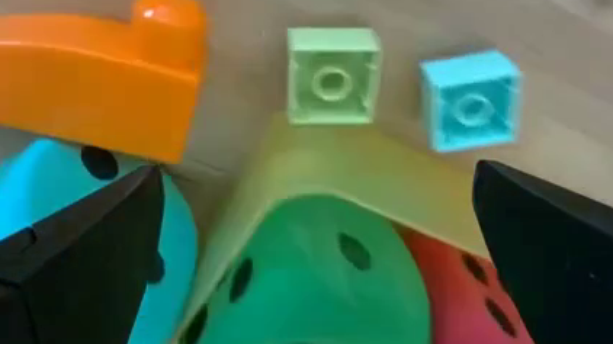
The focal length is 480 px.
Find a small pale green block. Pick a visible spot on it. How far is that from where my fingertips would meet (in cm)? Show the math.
Where the fingertips would meet: pixel (331, 192), depth ≈ 10.9 cm
Small pale green block: pixel (334, 54), depth ≈ 17.2 cm
Forward = object depth − fingertip depth = 17.2 − 10.9 = 6.3 cm
Right of the fingertips ≈ 0.7 cm
Down from the fingertips ≈ -3.9 cm
Straight-line distance = √(forward² + right² + down²) = √(6.3² + 0.7² + (-3.9)²) = 7.4 cm
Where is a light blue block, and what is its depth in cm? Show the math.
Position in the image: (469, 82)
Edge pixels: (423, 108), (521, 93)
Size in pixels = √((521 − 423)² + (108 − 93)²) = 99 px
Actual size ≈ 3.6 cm
Depth = focal length × actual size ÷ size in pixels = 480 × 3.6 ÷ 99 = 17.5 cm
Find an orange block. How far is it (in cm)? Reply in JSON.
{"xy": [82, 80], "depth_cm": 16.1}
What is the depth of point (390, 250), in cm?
19.7
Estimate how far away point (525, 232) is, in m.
0.088
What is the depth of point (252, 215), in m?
0.154
